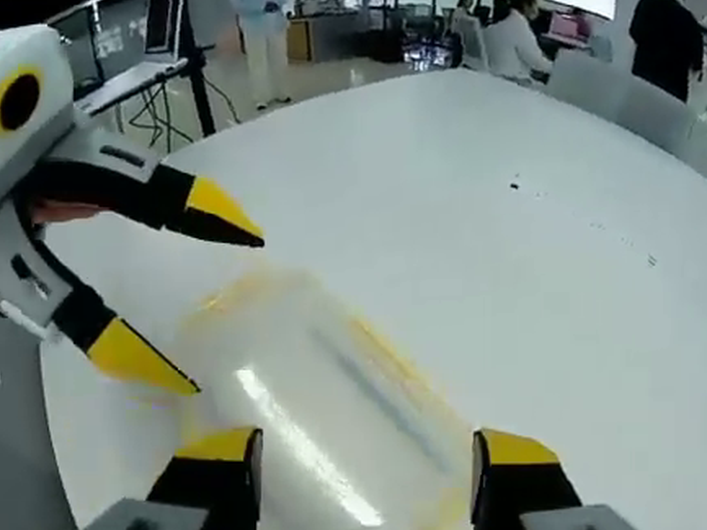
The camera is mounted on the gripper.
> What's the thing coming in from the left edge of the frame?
It's another gripper, white and black with yellow-tipped fingers.
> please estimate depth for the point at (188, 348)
26.0 cm.
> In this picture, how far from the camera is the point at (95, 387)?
22.8 cm.
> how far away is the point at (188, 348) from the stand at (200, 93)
75.9 cm.
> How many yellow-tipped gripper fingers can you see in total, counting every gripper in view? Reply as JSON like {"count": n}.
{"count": 4}
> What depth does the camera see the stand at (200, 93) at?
75.2 cm.
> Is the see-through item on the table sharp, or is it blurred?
It's blurred, with soft, smeared edges.
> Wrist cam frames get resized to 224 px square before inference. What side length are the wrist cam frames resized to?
224 px
